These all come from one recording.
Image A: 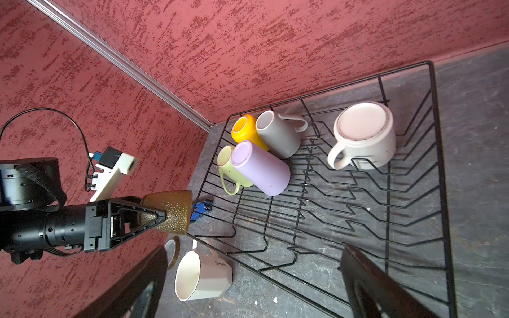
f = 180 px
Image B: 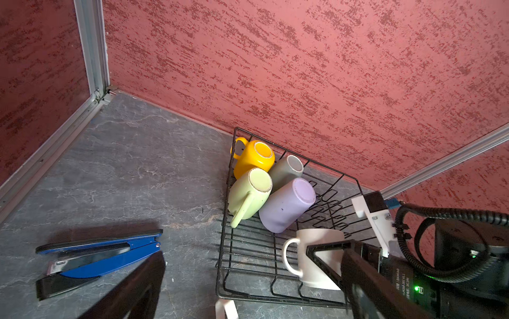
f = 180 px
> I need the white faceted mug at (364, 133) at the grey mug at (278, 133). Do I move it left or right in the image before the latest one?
Left
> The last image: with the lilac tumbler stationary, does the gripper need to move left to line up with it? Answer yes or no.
No
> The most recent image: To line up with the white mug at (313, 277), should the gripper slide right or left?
Right
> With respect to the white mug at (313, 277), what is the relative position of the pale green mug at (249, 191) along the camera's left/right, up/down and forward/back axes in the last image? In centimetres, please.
Left 10.3 cm / up 11.7 cm / forward 7.1 cm
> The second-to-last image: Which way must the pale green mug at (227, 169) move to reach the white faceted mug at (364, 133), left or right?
Right
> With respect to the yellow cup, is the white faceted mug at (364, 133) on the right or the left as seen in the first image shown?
Right
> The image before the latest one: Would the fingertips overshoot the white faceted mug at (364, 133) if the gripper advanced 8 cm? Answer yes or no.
No
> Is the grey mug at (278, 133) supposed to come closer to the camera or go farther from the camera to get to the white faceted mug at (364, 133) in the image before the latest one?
Closer
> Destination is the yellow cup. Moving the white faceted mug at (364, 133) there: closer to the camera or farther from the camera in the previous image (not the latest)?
Farther
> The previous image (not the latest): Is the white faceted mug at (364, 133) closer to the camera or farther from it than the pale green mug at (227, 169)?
Closer
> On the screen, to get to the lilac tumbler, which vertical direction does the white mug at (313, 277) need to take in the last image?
Up
